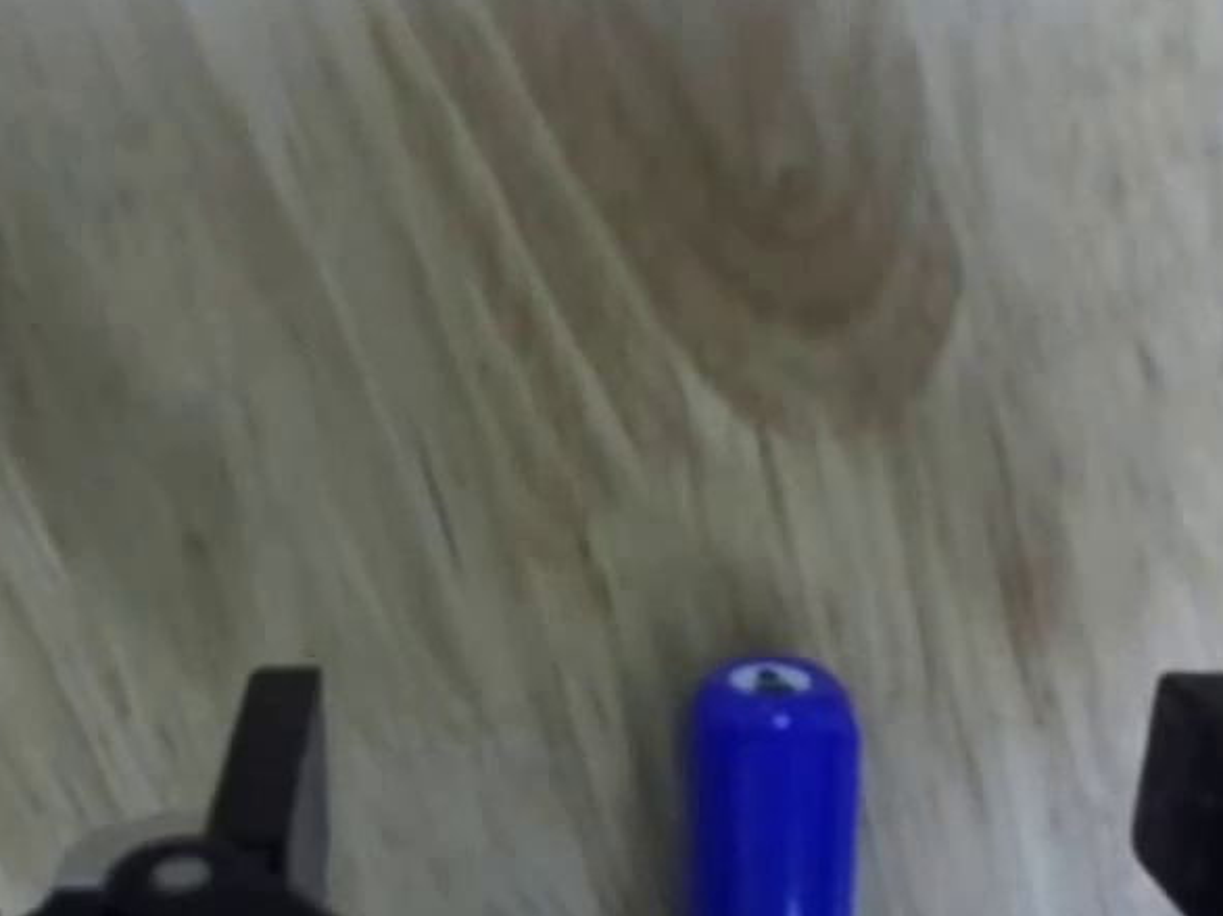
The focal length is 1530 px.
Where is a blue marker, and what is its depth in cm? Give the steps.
Location: (769, 710)
Endpoints: (688, 856), (855, 858)
Span in the image = √((855 − 688)² + (858 − 856)²) = 167 px
Real span ≈ 1.8 cm
Depth = focal length × real span ÷ span in the image = 1530 × 1.8 ÷ 167 = 16.5 cm
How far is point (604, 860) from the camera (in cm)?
18.1
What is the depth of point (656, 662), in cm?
17.3
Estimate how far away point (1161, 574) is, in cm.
17.2
